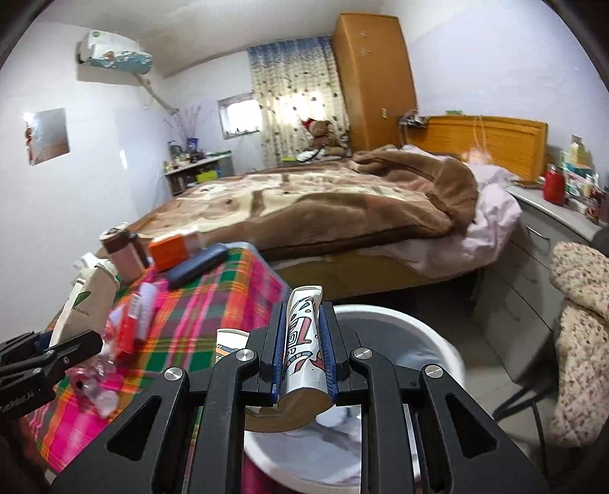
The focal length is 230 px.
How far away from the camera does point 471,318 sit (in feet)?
2.471

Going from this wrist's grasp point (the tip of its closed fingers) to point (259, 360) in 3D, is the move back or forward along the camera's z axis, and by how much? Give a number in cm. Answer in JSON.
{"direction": "back", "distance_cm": 5.2}

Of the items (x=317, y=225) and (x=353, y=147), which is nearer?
(x=317, y=225)

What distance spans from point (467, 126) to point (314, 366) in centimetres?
152.7

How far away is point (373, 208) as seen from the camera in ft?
2.143

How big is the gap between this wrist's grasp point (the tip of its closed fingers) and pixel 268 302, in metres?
0.352

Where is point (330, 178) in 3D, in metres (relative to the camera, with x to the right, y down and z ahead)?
(0.192, -0.432, 1.331)

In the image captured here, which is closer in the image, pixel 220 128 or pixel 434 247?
pixel 434 247

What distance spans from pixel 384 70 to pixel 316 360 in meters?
2.280

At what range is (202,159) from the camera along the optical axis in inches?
97.93

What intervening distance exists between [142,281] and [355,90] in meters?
2.153

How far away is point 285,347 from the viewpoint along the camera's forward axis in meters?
0.100

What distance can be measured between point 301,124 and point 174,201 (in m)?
1.768

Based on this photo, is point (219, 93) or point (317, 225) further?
point (219, 93)

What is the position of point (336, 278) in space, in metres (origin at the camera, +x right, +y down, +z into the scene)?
(0.115, 0.079, 0.696)

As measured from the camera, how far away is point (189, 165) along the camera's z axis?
235.1 centimetres

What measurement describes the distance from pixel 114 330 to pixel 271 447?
28.3cm

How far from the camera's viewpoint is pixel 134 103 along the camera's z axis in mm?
1597

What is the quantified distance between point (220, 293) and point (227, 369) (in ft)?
1.083

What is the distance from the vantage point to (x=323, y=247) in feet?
2.207

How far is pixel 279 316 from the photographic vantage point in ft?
0.353

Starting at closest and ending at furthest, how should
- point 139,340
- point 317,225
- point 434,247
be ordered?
point 139,340 < point 434,247 < point 317,225

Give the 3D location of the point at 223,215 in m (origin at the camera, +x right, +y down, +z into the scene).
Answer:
(-0.336, -0.162, 1.005)

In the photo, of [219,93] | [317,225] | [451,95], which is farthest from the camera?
[219,93]

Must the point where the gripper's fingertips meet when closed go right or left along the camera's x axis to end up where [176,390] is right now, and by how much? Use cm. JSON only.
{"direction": "left", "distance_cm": 3.8}

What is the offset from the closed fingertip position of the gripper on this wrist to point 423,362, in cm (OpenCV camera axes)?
(14.9, 9.7, 10.1)

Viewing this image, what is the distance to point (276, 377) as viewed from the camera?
7.4cm
